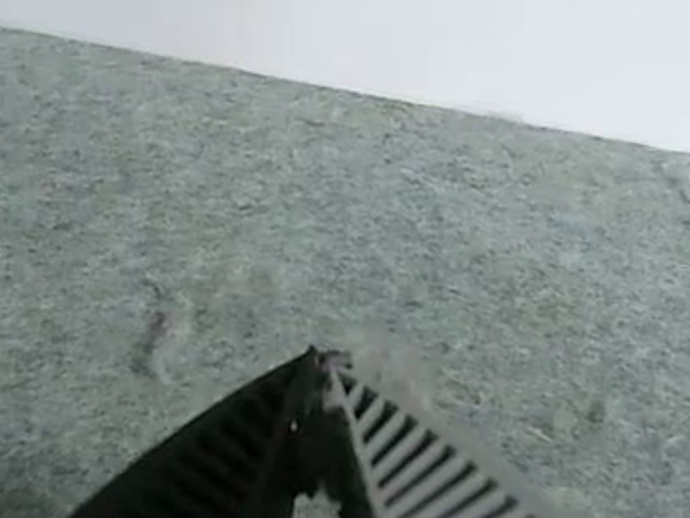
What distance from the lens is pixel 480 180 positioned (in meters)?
0.395

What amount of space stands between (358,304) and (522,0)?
7.53 inches

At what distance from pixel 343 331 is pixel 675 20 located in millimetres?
238

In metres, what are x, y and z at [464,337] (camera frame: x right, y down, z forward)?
(0.042, 0.028, 0.305)

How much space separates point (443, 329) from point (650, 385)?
73 millimetres

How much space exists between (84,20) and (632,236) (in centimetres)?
29.3

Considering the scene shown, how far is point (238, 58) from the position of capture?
450 millimetres

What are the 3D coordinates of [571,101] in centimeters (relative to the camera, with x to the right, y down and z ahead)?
(11.5, -8.0, 43.9)

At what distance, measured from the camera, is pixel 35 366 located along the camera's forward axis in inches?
10.60

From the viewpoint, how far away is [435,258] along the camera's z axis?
1.123 feet

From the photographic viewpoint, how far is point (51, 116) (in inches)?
15.34

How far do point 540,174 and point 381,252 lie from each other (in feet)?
0.354

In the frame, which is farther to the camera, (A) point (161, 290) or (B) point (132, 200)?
(B) point (132, 200)

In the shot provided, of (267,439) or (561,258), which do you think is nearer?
(267,439)

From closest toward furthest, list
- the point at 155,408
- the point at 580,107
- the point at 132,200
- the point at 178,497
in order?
the point at 178,497 < the point at 155,408 < the point at 132,200 < the point at 580,107

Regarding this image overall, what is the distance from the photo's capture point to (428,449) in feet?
0.339

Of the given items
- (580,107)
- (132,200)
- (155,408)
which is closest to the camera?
(155,408)

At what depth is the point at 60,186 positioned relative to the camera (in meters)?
0.347

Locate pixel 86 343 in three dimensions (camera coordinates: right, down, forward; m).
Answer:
(-0.082, 0.027, 0.280)

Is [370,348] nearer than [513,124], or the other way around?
[370,348]

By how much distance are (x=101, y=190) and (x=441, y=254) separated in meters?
0.137

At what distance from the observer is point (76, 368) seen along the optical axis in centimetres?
27.1

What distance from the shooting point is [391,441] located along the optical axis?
0.106 meters
